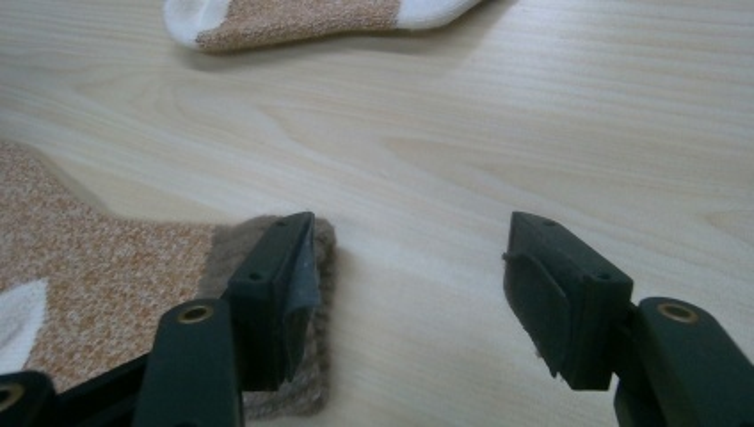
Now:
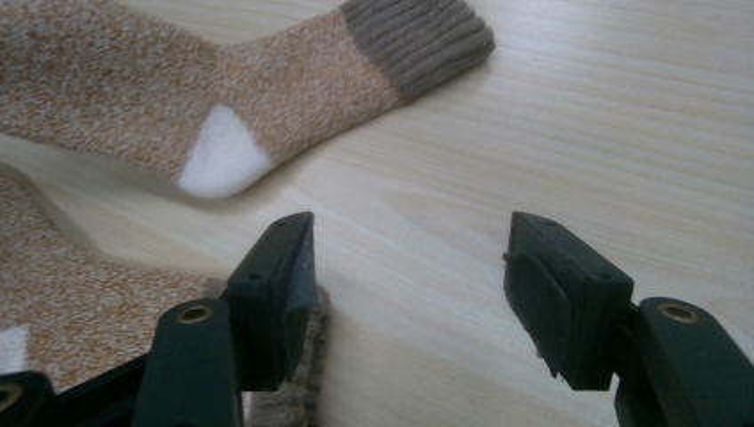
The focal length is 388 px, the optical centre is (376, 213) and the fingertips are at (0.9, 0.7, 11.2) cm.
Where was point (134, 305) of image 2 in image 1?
[147, 254]
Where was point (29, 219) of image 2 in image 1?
[45, 185]
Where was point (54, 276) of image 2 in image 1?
[70, 234]
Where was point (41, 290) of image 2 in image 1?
[59, 247]
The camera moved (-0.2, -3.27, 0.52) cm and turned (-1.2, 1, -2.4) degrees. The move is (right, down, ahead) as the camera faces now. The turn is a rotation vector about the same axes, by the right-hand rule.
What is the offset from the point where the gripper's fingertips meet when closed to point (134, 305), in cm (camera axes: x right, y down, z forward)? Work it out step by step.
Match in image 1: (147, 254)
Lens distortion: small
Corrected for the turn = (147, 254) rotated by (1.2, -1, 2.4) degrees = (137, 236)
Parallax in y = 236 − 305 = -69 px
Pixels from centre = 236 − 213 = 23 px
Depth = (focal length × move down − pixels from centre × move ahead) / parallax = (388 × (-3.27) − 23 × 0.52) / (-69) = (-1268.76 − 11.96) / (-69) = -1280.72 / (-69) = 18.6 cm
Right of the camera = (x − centre x) × depth / focal length = (134 − 376) × 18.6 / 388 = -11.6 cm
Down from the camera = (y − centre y) × depth / focal length = (305 − 213) × 18.6 / 388 = 4.4 cm
Offset = (right, down, depth) − fingertips = (-11.6, 4.4, 18.6) − (0.9, 0.7, 11.2) = (-12.5, 3.7, 7.4) cm
Would closing now pinch that exact spot? no
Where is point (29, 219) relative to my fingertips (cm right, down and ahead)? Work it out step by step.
Match in image 1: (45, 185)
Lens distortion: small
Corrected for the turn = (45, 185) rotated by (1.2, -1, 2.4) degrees = (34, 162)
Parallax in y = 162 − 219 = -57 px
Pixels from centre = 162 − 213 = -51 px
Depth = (focal length × move down − pixels from centre × move ahead) / parallax = (388 × (-3.27) − (-51) × 0.52) / (-57) = (-1268.76 − (-26.52)) / (-57) = -1242.24 / (-57) = 21.8 cm
Right of the camera ≈ -19.7 cm
Down from the camera ≈ 0.4 cm
Offset = (right, down, depth) − fingertips = (-19.7, 0.4, 21.8) − (0.9, 0.7, 11.2) = (-20.6, -0.3, 10.6) cm
Would closing now pinch that exact spot? no
